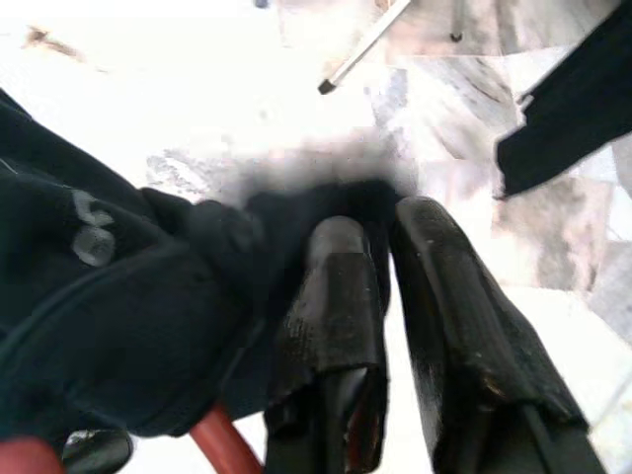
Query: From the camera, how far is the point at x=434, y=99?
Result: 38.2 inches
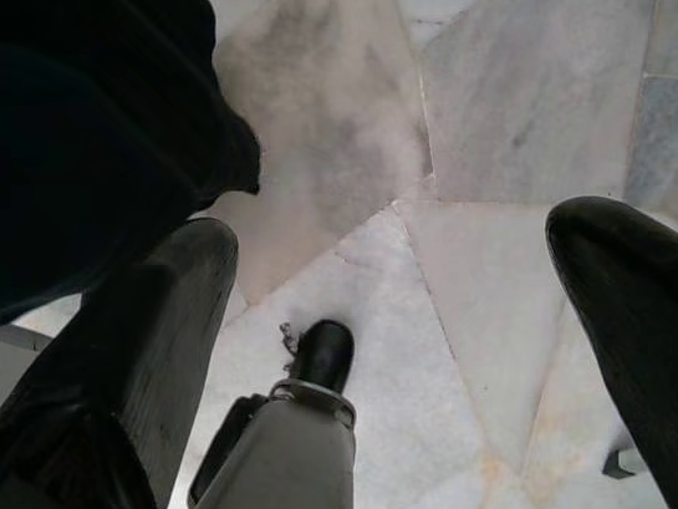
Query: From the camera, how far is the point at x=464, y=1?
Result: 24.2 inches
